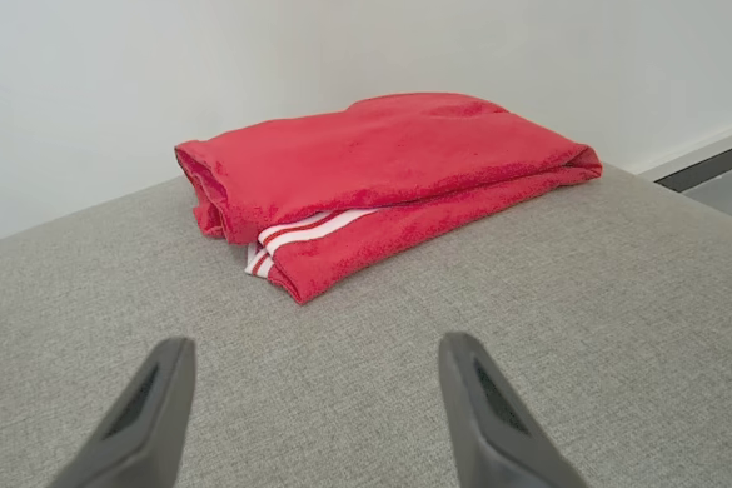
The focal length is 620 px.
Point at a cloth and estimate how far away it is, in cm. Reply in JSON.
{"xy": [329, 188], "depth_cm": 32.1}
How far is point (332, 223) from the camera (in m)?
0.312
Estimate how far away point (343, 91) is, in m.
0.658
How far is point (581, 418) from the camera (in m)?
0.214
